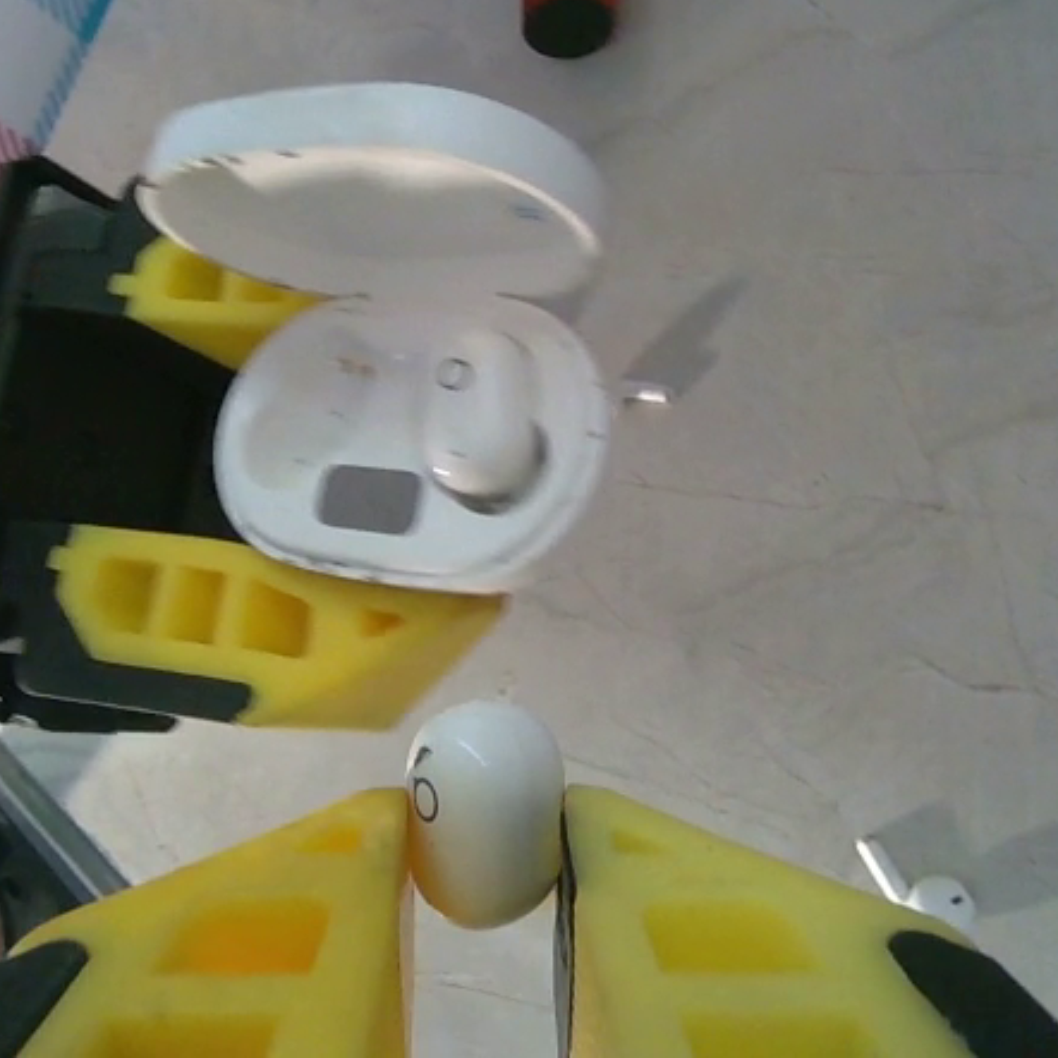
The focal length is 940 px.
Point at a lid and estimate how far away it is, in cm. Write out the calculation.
Position in the image: (341, 190)
Endpoints: (140, 184), (602, 193)
Apparent size = sqrt((602 - 140)^2 + (193 - 184)^2) = 462 px
True size: about 5.5 cm
Depth = focal length * true size / apparent size = 940 * 5.5 / 462 = 11.2 cm
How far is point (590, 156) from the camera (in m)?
0.389
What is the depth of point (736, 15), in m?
0.367
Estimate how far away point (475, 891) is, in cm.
8.4
